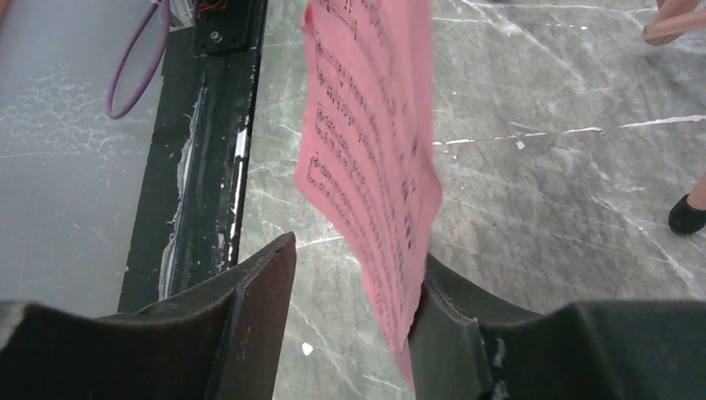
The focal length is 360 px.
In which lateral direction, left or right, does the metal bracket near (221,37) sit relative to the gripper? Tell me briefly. Relative to the end effector, the metal bracket near (221,37) falls on the left.
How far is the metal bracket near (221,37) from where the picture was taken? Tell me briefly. From the viewpoint of this photo, the metal bracket near (221,37) is 16.4 inches away.
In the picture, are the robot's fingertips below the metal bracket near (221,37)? Yes.
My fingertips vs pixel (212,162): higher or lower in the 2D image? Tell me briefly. The fingertips are lower in the 2D image.
